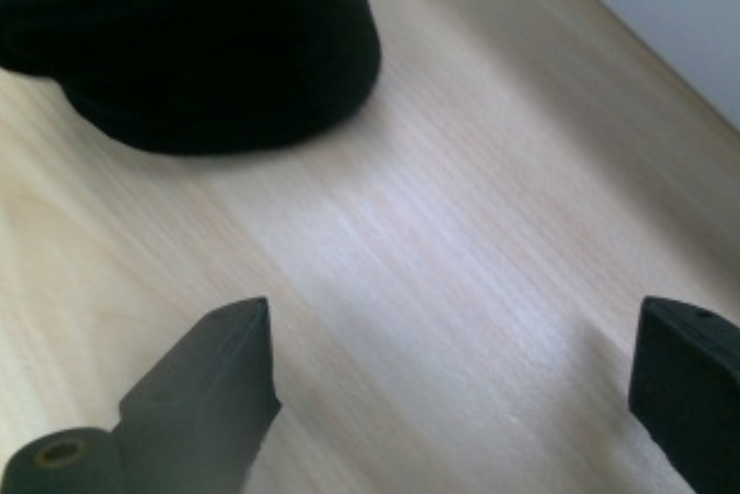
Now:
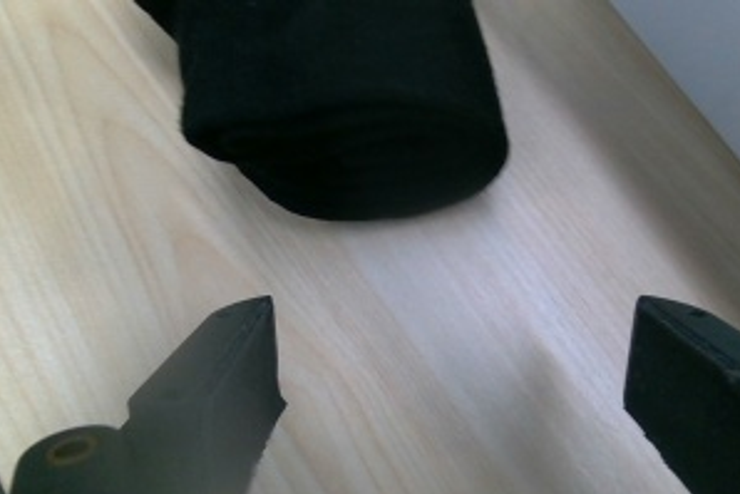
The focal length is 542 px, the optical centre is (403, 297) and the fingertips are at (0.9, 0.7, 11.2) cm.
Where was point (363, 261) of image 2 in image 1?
[236, 205]
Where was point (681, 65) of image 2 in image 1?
out of view
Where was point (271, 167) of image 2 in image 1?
[90, 85]
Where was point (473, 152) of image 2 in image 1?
[342, 54]
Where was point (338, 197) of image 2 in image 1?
[189, 123]
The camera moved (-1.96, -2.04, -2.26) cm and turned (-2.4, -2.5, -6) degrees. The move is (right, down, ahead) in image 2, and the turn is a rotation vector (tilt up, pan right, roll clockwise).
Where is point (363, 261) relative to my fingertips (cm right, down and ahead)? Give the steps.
Same point in image 1: (236, 205)
Lens distortion: small
Corrected for the turn = (236, 205) rotated by (2.4, 2.5, 6) degrees = (272, 167)
Parallax in y = 167 - 261 = -94 px
Pixels from centre = 167 - 297 = -130 px
Depth = (focal length × move down - pixels from centre × move ahead) / parallax = (542 × (-2.04) - (-130) × (-2.26)) / (-94) = (-1105.68 - 293.8) / (-94) = -1399.48 / (-94) = 14.9 cm
Right of the camera = (x - centre x) × depth / focal length = (363 - 403) × 14.9 / 542 = -1.1 cm
Down from the camera = (y - centre y) × depth / focal length = (261 - 297) × 14.9 / 542 = -1.0 cm
Offset = (right, down, depth) - fingertips = (-1.1, -1.0, 14.9) - (0.9, 0.7, 11.2) = (-2.0, -1.7, 3.7) cm
Between the fingers? no
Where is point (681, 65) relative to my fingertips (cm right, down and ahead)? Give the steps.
Same point in image 1: out of view, so can't triangulate
Depth ≈ 14.4 cm
Right of the camera = (x - centre x) × depth / focal length = (681 - 403) × 14.4 / 542 = 7.4 cm
Down from the camera = (y - centre y) × depth / focal length = (65 - 297) × 14.4 / 542 = -6.2 cm
Offset = (right, down, depth) - fingertips = (7.4, -6.2, 14.4) - (0.9, 0.7, 11.2) = (6.5, -6.9, 3.2) cm
Between the fingers? no
